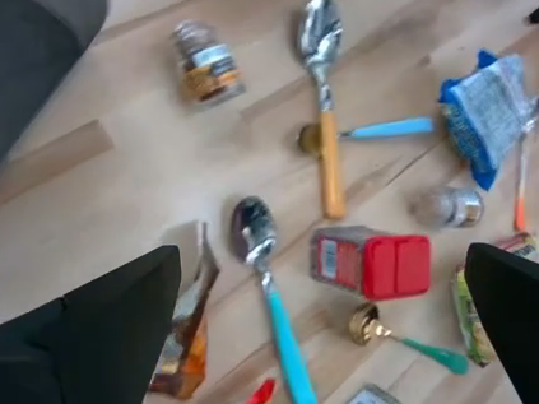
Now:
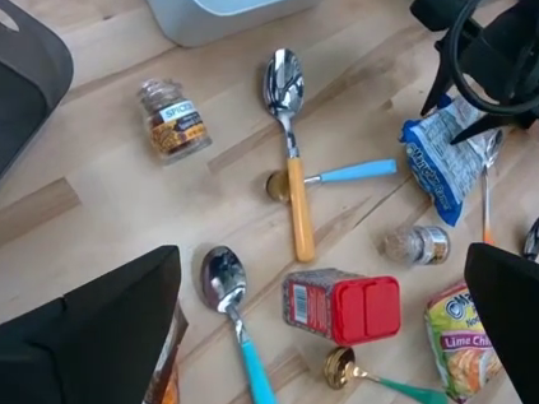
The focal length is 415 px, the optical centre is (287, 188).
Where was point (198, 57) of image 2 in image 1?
[233, 1]
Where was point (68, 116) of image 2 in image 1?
[101, 57]
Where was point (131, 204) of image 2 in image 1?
[164, 150]
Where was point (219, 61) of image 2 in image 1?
[255, 6]
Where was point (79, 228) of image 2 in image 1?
[112, 172]
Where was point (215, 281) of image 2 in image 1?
[247, 230]
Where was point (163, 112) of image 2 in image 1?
[197, 56]
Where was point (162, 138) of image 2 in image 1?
[195, 83]
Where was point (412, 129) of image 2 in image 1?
[452, 88]
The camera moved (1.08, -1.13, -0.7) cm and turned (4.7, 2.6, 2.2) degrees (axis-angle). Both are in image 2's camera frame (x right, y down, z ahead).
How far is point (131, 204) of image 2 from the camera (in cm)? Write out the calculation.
In image 1: (164, 150)
Lens distortion: small
Without the rotation = (164, 150) rotated by (-4.7, -2.6, -2.2) degrees = (143, 189)
Disparity in y = 189 − 204 = -15 px
Pixels from centre = 189 − 188 = 1 px
Depth = (focal length × move down − pixels from centre × move ahead) / disparity = (415 × (-1.13) − 1 × (-0.7)) / (-15) = (-468.95 − (-0.7)) / (-15) = -468.25 / (-15) = 31.2 cm
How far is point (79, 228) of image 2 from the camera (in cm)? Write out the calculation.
In image 1: (112, 172)
Lens distortion: small
Without the rotation = (112, 172) rotated by (-4.7, -2.6, -2.2) degrees = (89, 213)
Disparity in y = 213 − 228 = -15 px
Pixels from centre = 213 − 188 = 25 px
Depth = (focal length × move down − pixels from centre × move ahead) / disparity = (415 × (-1.13) − 25 × (-0.7)) / (-15) = (-468.95 − (-17.5)) / (-15) = -451.45 / (-15) = 30.1 cm
